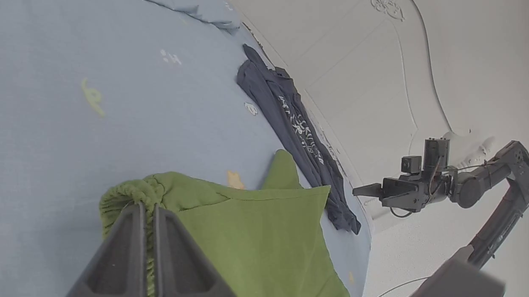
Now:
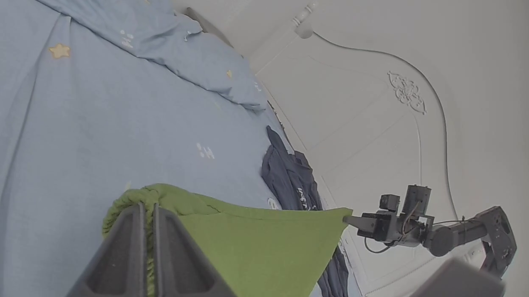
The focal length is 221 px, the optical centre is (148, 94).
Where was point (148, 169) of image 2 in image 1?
[107, 68]
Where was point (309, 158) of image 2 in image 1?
[290, 71]
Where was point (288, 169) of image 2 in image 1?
[267, 79]
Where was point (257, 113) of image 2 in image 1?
[231, 32]
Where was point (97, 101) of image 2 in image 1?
[51, 16]
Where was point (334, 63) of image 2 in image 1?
out of view
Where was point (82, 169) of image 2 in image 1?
[37, 67]
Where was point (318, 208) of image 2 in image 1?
[303, 118]
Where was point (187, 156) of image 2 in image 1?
[150, 60]
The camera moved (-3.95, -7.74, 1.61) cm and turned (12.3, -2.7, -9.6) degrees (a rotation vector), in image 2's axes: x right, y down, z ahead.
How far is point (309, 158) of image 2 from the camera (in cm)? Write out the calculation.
Match in image 1: (290, 71)
Lens distortion: too large to triangulate
Depth ≈ 83.1 cm
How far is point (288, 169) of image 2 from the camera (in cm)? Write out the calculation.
Match in image 1: (267, 79)
Lens distortion: too large to triangulate
Depth ≈ 60.4 cm
